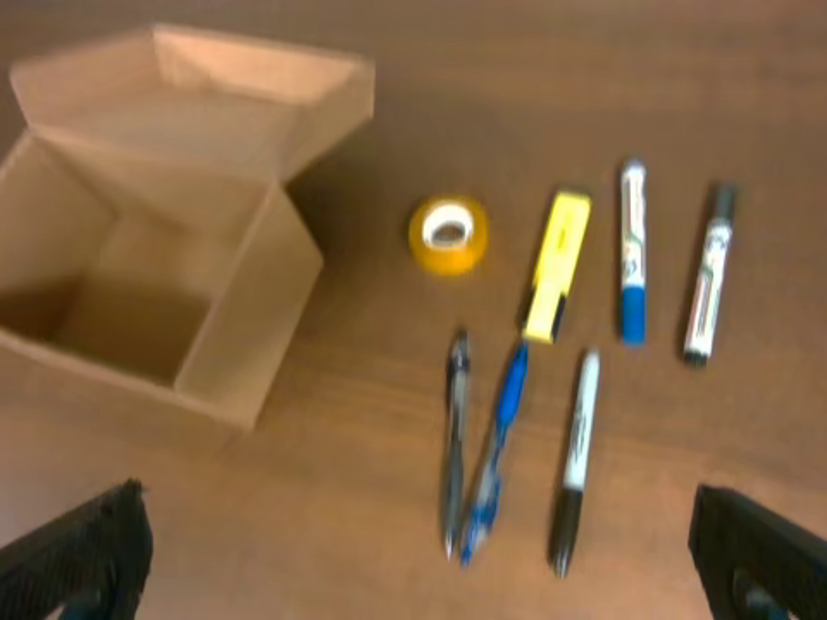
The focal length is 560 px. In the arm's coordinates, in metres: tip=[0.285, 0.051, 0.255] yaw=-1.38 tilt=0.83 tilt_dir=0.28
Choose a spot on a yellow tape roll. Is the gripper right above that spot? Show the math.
Yellow tape roll: at (448, 229)
Going straight down, the gripper lands at: (472, 534)
Offset right in the image ≈ -0.011 m
Offset up in the image ≈ 0.211 m
Image right, in the arm's axes = (cos(yaw), sin(yaw)) = (cos(-1.38), sin(-1.38)) = (0.190, -0.982)
Image up, in the arm's axes = (-sin(yaw), cos(yaw)) = (0.982, 0.190)
Move = offset right × image right + offset up × image up = -0.011 × (0.190, -0.982) + 0.211 × (0.982, 0.190) = (0.205, 0.051) m
Target = tip + move = (0.285, 0.051) + (0.205, 0.051) = (0.490, 0.102) m
Length of the move = √(0.205² + 0.051²) = 0.211 m
Lined up (within 0.02 m)? 0.211 ≥ 0.02, so no
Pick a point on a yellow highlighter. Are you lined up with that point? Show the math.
Yellow highlighter: at (571, 212)
Going straight down, the gripper lands at: (472, 534)
Offset right in the image ≈ 0.077 m
Offset up in the image ≈ 0.213 m
Image right, in the arm's axes = (cos(yaw), sin(yaw)) = (cos(-1.38), sin(-1.38)) = (0.190, -0.982)
Image up, in the arm's axes = (-sin(yaw), cos(yaw)) = (0.982, 0.190)
Move = offset right × image right + offset up × image up = 0.077 × (0.190, -0.982) + 0.213 × (0.982, 0.190) = (0.224, -0.035) m
Target = tip + move = (0.285, 0.051) + (0.224, -0.035) = (0.509, 0.016) m
Length of the move = √(0.224² + (-0.035)²) = 0.227 m
Lined up (within 0.02 m)? 0.227 ≥ 0.02, so no
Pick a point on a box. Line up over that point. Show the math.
Box: at (130, 264)
Going straight down, the gripper lands at: (472, 534)
Offset right in the image ≈ -0.267 m
Offset up in the image ≈ 0.199 m
Image right, in the arm's axes = (cos(yaw), sin(yaw)) = (cos(-1.38), sin(-1.38)) = (0.190, -0.982)
Image up, in the arm's axes = (-sin(yaw), cos(yaw)) = (0.982, 0.190)
Move = offset right × image right + offset up × image up = -0.267 × (0.190, -0.982) + 0.199 × (0.982, 0.190) = (0.145, 0.300) m
Target = tip + move = (0.285, 0.051) + (0.145, 0.300) = (0.430, 0.351) m
Length of the move = √(0.145² + 0.300²) = 0.333 m
Lined up before the move (within 0.02 m)? 0.333 ≥ 0.02, so no
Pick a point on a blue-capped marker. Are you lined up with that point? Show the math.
Blue-capped marker: at (631, 307)
Going straight down, the gripper lands at: (472, 534)
Offset right in the image ≈ 0.109 m
Offset up in the image ≈ 0.139 m
Image right, in the arm's axes = (cos(yaw), sin(yaw)) = (cos(-1.38), sin(-1.38)) = (0.190, -0.982)
Image up, in the arm's axes = (-sin(yaw), cos(yaw)) = (0.982, 0.190)
Move = offset right × image right + offset up × image up = 0.109 × (0.190, -0.982) + 0.139 × (0.982, 0.190) = (0.157, -0.081) m
Target = tip + move = (0.285, 0.051) + (0.157, -0.081) = (0.442, -0.030) m
Length of the move = √(0.157² + (-0.081)²) = 0.177 m
Lined up (within 0.02 m)? 0.177 ≥ 0.02, so no
